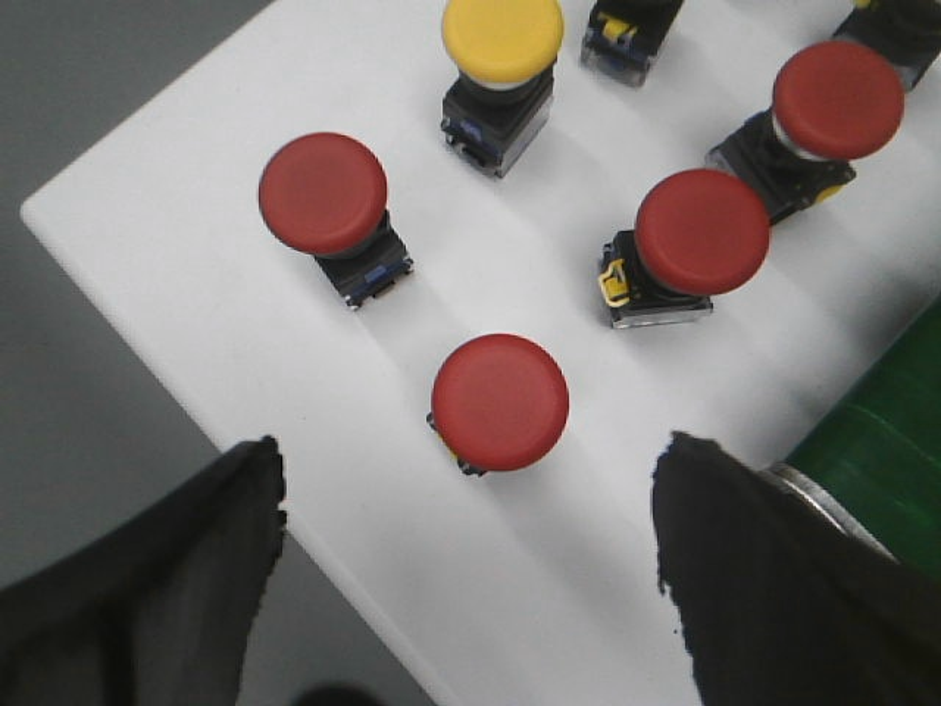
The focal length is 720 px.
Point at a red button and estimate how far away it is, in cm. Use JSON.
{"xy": [502, 393], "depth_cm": 20.0}
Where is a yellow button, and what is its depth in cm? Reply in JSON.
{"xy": [497, 40], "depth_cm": 22.1}
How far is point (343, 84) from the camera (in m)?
0.303
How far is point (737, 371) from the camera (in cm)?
27.5
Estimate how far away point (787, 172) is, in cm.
24.9
